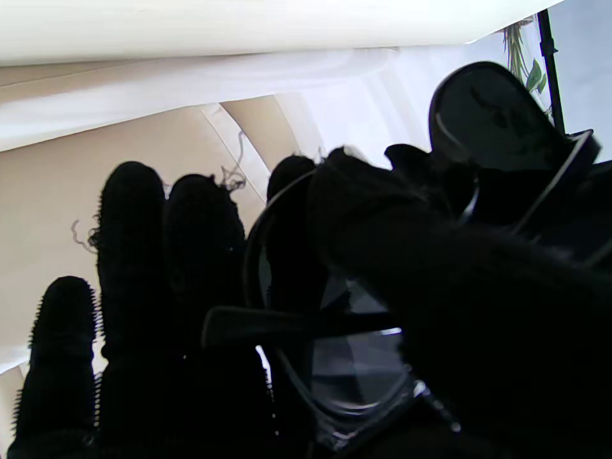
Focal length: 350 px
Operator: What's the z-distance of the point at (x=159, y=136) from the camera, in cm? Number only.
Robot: 40.7
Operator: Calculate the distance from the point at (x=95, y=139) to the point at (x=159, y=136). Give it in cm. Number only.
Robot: 7.2
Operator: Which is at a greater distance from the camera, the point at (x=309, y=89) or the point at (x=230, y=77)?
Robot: point at (x=309, y=89)
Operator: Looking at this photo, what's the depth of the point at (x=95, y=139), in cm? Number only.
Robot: 36.9
